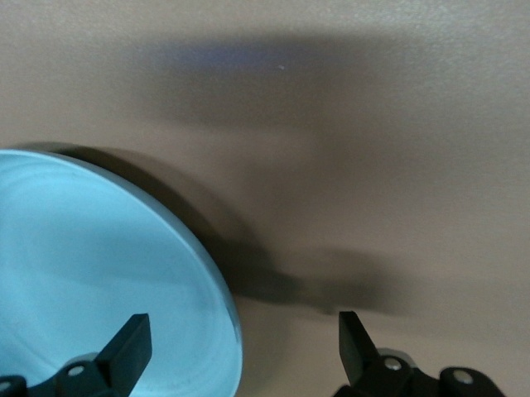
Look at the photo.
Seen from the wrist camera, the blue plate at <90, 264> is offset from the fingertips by 3.7 inches left.
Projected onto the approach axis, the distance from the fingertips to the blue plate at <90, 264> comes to 1.2 inches.
